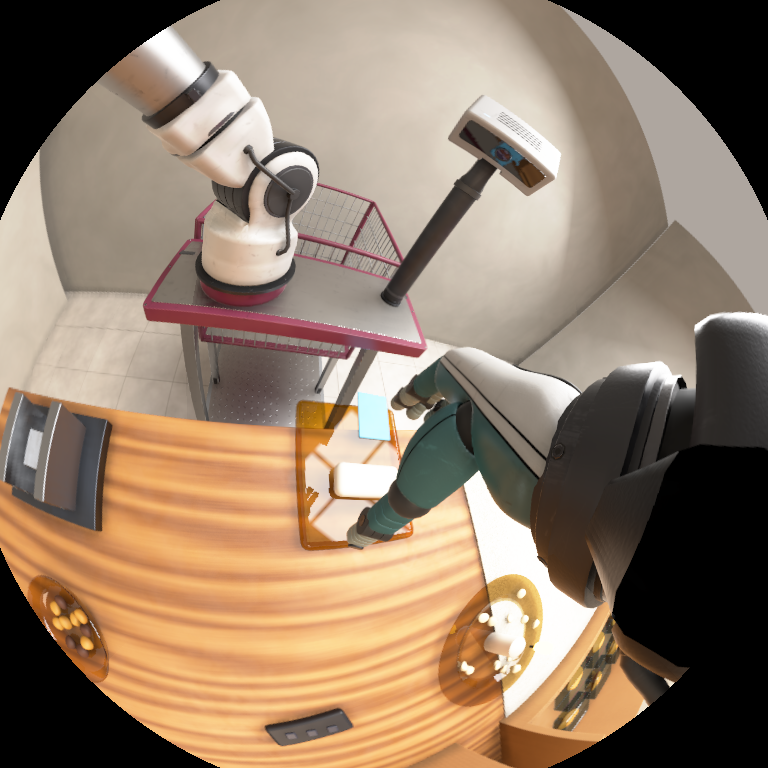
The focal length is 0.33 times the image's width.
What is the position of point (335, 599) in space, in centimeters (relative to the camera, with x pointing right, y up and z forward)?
(-7.6, -33.7, 28.7)

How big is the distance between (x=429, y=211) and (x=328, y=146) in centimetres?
61.9

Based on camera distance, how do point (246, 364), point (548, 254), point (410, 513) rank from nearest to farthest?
point (410, 513)
point (246, 364)
point (548, 254)

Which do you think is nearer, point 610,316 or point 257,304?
point 257,304

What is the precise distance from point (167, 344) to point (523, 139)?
1.58 metres

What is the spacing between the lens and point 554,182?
89.4 cm

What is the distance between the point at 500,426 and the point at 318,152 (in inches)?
49.65

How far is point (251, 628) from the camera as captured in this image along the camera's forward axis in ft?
0.66

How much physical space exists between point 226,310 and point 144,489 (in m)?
0.31

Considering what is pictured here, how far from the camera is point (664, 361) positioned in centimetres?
110.7

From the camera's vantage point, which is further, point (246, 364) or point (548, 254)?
point (548, 254)

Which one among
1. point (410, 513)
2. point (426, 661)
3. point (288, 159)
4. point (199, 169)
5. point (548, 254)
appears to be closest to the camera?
point (410, 513)

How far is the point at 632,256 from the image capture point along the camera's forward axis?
1332 mm

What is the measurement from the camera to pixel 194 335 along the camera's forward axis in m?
0.46

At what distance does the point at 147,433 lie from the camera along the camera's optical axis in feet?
0.91

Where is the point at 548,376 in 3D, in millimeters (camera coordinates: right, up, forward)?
(57, 3, 75)

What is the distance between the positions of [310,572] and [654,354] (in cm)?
256.4

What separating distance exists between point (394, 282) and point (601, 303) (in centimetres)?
239.9

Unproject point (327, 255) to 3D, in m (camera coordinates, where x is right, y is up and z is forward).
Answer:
(-0.312, 0.709, 1.240)

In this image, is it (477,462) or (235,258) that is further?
(235,258)

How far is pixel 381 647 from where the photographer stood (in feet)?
0.84

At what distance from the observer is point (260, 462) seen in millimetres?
360

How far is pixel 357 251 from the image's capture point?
50.8 centimetres
